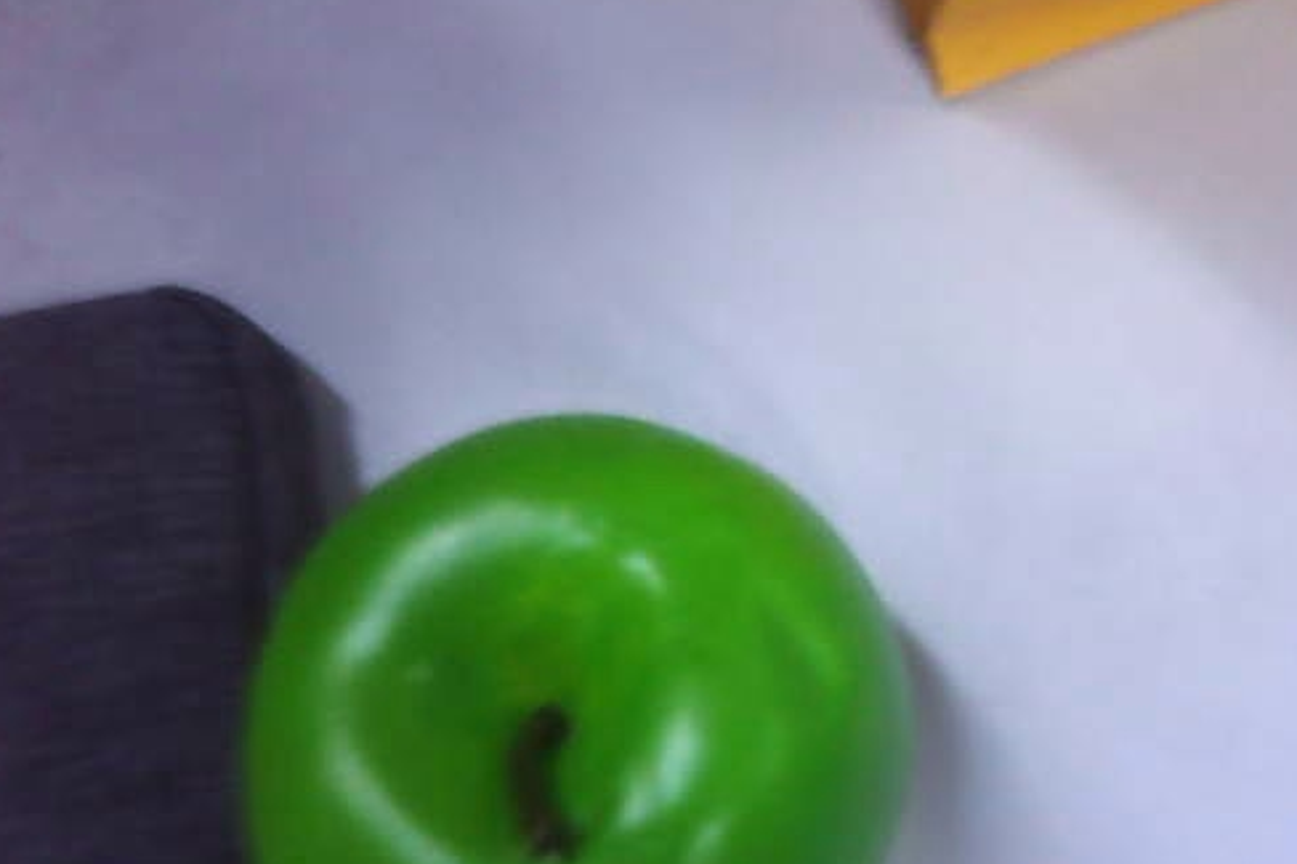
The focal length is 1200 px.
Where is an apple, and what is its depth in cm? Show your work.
Pixel: (580, 737)
Edges: (244, 722), (904, 779)
Size in pixels = sqrt((904 - 244)**2 + (779 - 722)**2) = 662 px
Real size ~ 7.3 cm
Depth = focal length * real size / size in pixels = 1200 * 7.3 / 662 = 13.2 cm
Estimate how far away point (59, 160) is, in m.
0.225
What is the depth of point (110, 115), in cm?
22.6
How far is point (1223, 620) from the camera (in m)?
0.183
